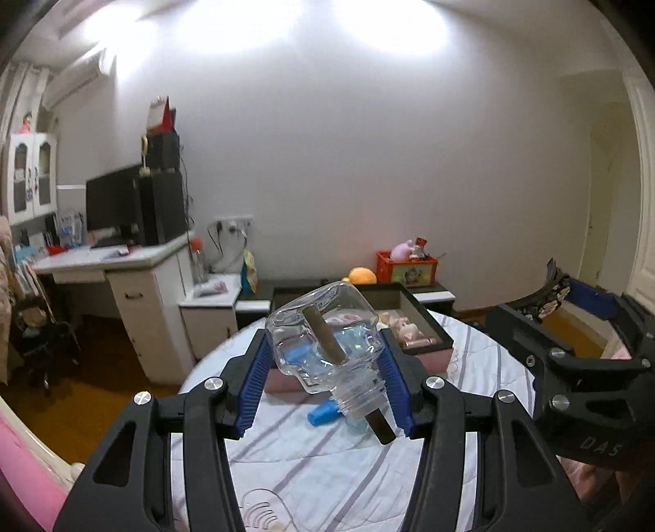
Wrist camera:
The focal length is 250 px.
Prompt: How far into the scene is pixel 241,164, counting from the camera?
Response: Around 1.3 m

Prompt: How far is pixel 223,125 from me, looking through this camera?
Response: Around 1.2 m

Prompt: Range to pixel 351,197?
Response: Around 1.4 m

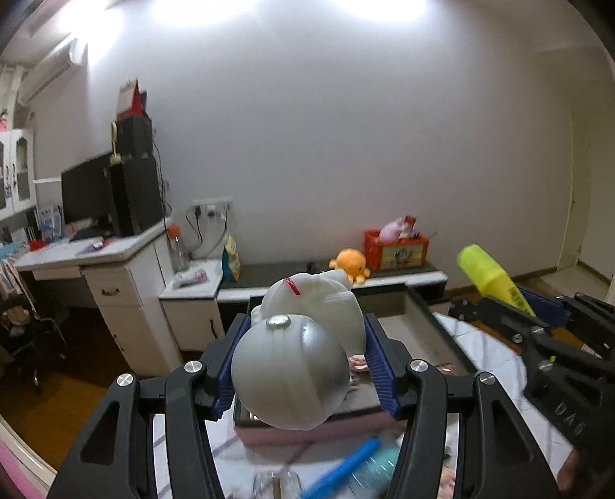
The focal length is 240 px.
Prompt: How far into the scene is pixel 243,242, counting from the camera?
Response: Around 1.3 m

Prompt: How far is pixel 483,120 from me, looking through this camera?
Response: Around 1.2 m

Prompt: Range to pixel 397,324?
Response: Around 0.4 m

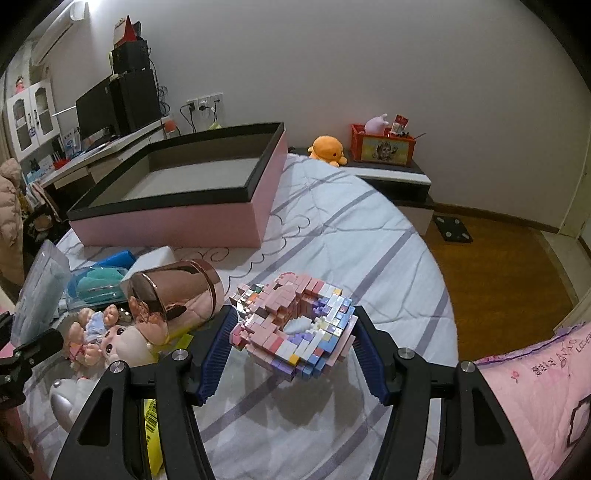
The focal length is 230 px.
Prompt: How far into the scene is pixel 344,104, counting from the camera?
Response: Around 1.0 m

Prompt: How far is pixel 287,61 from me, looking through this camera?
Response: Around 0.9 m

Prompt: Range to pixel 464,136?
Response: Around 1.0 m

